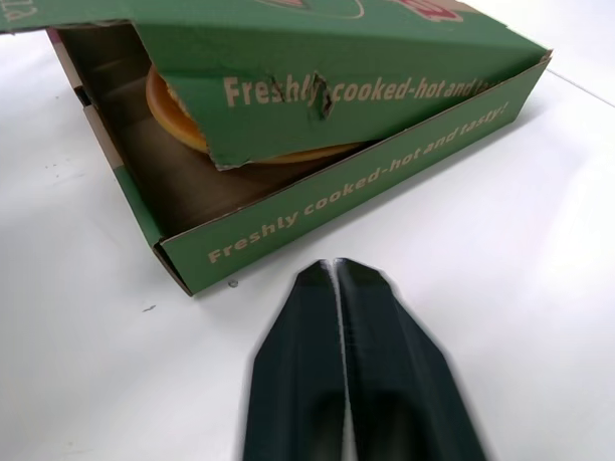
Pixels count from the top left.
1. Please report the distance between the lens and the pizza near (173, 117). Use a full sentence.
Relative to the camera, the pizza near (173, 117) sits at a depth of 0.165 m.
2. What's the straight distance from pixel (537, 213) over to the pizza near (173, 117)? Use a full sentence.
The pizza near (173, 117) lies at a distance from pixel (537, 213) of about 0.169 m.
3. distance camera pixel (469, 423)
Use a full sentence.
In this image, the depth of pixel (469, 423) is roughly 0.061 m.
